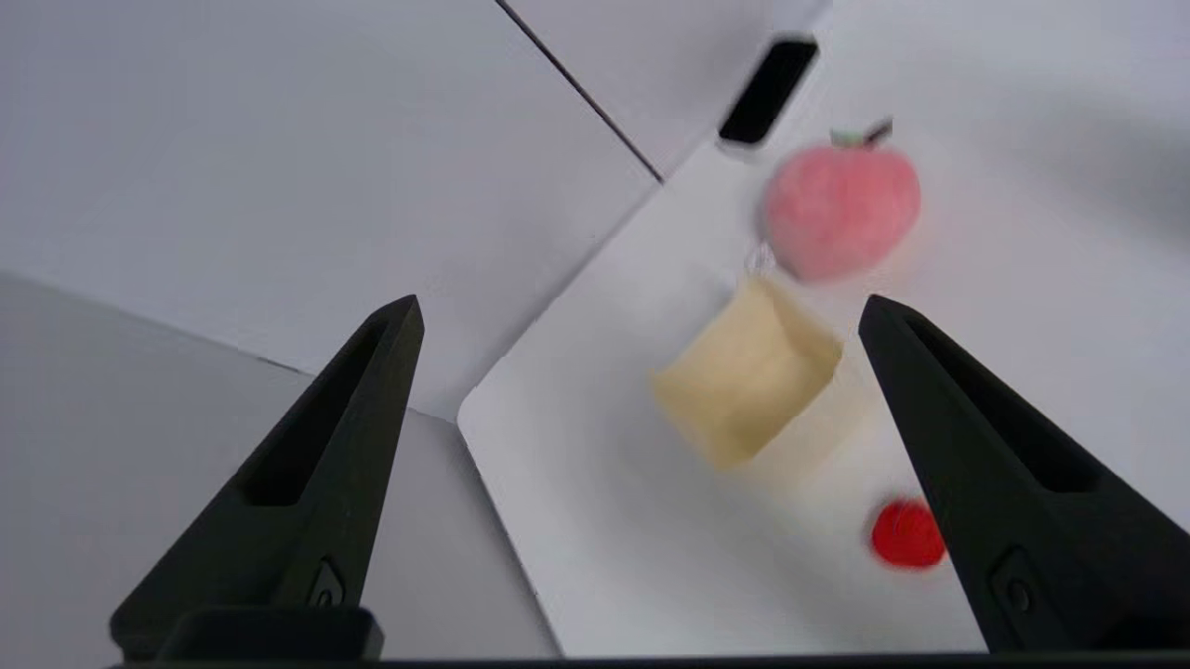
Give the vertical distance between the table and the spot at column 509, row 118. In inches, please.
It's 7.6 in up.
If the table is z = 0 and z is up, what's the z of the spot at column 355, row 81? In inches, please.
Its height is 12.4 in.
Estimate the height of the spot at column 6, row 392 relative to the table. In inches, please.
Its height is 16.0 in.
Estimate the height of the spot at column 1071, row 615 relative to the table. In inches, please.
It's 15.4 in up.
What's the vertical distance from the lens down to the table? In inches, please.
It's 19.0 in up.
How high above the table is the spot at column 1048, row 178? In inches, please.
It's 0.0 in up.
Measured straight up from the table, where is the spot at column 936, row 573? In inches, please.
It's 0.0 in up.
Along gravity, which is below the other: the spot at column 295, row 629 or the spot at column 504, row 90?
The spot at column 504, row 90 is lower.
